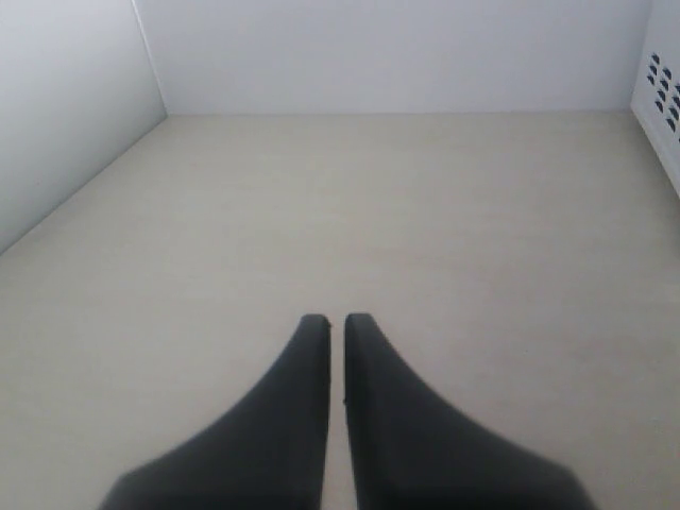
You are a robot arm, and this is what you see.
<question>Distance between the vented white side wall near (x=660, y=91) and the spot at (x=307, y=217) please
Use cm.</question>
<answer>Roughly 33.8 centimeters.</answer>
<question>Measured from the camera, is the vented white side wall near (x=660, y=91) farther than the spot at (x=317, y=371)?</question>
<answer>Yes.</answer>
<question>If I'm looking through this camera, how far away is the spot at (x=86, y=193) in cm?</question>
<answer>Roughly 61.0 centimeters.</answer>
